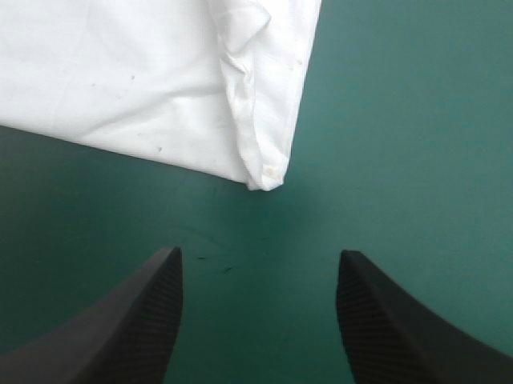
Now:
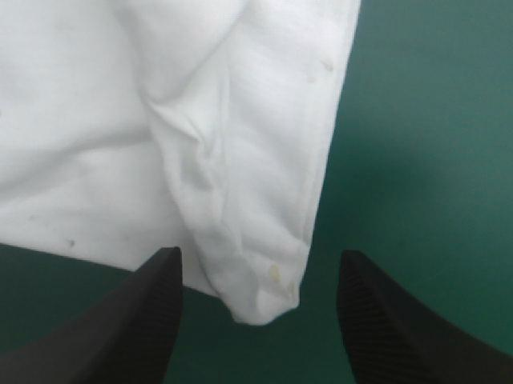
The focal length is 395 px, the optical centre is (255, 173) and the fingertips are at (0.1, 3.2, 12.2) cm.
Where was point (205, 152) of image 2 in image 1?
[247, 79]
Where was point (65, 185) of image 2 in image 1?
[162, 116]
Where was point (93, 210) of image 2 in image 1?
[175, 129]
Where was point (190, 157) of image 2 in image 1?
[240, 84]
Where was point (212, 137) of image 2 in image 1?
[250, 73]
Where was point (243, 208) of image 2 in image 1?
[255, 135]
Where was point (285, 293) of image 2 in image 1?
[275, 179]
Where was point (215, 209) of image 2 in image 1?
[248, 108]
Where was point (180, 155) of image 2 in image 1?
[235, 82]
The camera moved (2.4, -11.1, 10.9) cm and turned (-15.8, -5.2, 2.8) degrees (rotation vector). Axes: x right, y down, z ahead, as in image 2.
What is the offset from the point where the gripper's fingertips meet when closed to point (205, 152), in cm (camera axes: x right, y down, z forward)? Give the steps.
Same point in image 1: (247, 79)
Lens distortion: small
Corrected for the turn = (247, 79) rotated by (15.8, 5.2, -2.8) degrees = (276, -48)
Disparity in y = -48 − 152 = -200 px
Pixels from centre = -48 − 173 = -221 px
Depth = (focal length × move down − pixels from centre × move ahead) ÷ disparity = (395 × (-11.1) − (-221) × 10.9) ÷ (-200) = (-4384.5 − (-2408.9)) ÷ (-200) = -1975.6 ÷ (-200) = 9.9 cm
Right of the camera = (x − centre x) × depth ÷ focal length = (205 − 255) × 9.9 ÷ 395 = -1.3 cm
Down from the camera = (y − centre y) × depth ÷ focal length = (152 − 173) × 9.9 ÷ 395 = -0.5 cm
From the fingertips = (right, down, depth) − fingertips = (-1.3, -0.5, 9.9) − (0.1, 3.2, 12.2) = (-1.4, -3.7, -2.3) cm
If I closed now, would that point be between the fingertips? no
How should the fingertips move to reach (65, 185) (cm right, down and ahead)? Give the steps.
Same point in image 1: (162, 116)
Lens distortion: small
Corrected for the turn = (162, 116) rotated by (15.8, 5.2, -2.8) degrees = (188, 3)
Disparity in y = 3 − 185 = -182 px
Pixels from centre = 3 − 173 = -170 px
Depth = (focal length × move down − pixels from centre × move ahead) ÷ disparity = (395 × (-11.1) − (-170) × 10.9) ÷ (-182) = (-4384.5 − (-1853)) ÷ (-182) = -2531.5 ÷ (-182) = 13.9 cm
Right of the camera = (x − centre x) × depth ÷ focal length = (65 − 255) × 13.9 ÷ 395 = -6.7 cm
Down from the camera = (y − centre y) × depth ÷ focal length = (185 − 173) × 13.9 ÷ 395 = 0.4 cm
From the fingertips = (right, down, depth) − fingertips = (-6.7, 0.4, 13.9) − (0.1, 3.2, 12.2) = (-6.8, -2.8, 1.7) cm
If I closed now, would that point be between the fingertips? no
